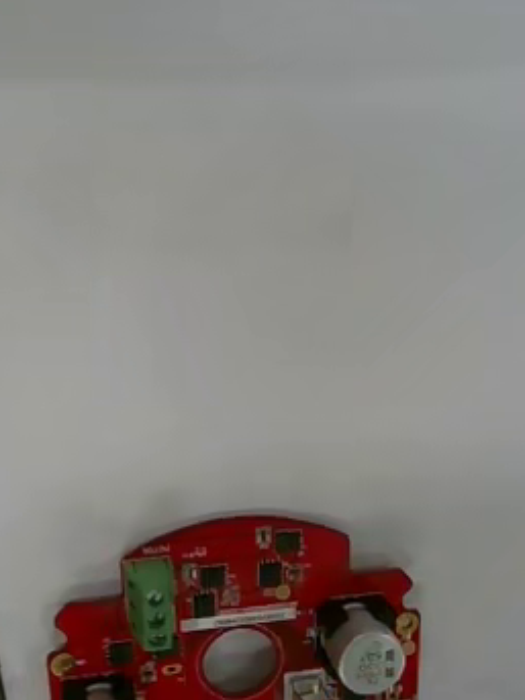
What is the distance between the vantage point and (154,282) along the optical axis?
0.162 meters

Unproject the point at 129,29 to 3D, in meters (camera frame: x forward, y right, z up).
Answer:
(0.146, -0.024, 0.058)

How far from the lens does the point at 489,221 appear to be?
0.178 m

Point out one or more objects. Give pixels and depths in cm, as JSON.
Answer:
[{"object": "board", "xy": [237, 682], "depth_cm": 19.3}]

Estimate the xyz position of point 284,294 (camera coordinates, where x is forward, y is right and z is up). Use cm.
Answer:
(17.0, 0.4, 1.1)

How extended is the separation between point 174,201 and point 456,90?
0.061 meters

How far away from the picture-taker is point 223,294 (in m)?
0.167

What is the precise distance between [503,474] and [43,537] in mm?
110

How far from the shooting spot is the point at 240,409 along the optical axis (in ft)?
0.576

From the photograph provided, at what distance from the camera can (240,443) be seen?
0.178 m

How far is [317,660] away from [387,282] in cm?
9.3

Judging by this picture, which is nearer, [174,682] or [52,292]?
[52,292]

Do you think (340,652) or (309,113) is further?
(340,652)

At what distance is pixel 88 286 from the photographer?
15.9 cm

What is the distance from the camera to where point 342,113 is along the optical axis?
6.38 inches

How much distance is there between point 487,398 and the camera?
7.53 inches

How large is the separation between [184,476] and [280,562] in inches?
1.27
